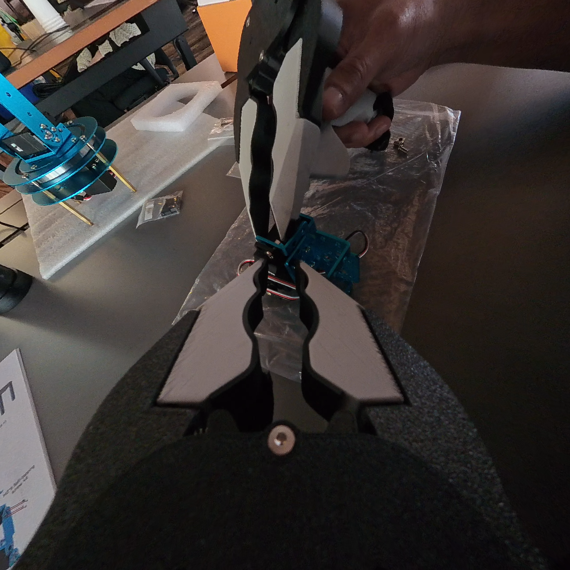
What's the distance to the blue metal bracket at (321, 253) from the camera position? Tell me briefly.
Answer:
The depth is 152 millimeters.
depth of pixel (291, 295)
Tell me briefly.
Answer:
Approximately 179 millimeters.
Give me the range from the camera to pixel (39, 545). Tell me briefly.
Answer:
Looks like 41 millimeters.
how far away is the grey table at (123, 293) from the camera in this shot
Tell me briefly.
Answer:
Roughly 245 millimeters from the viewpoint.
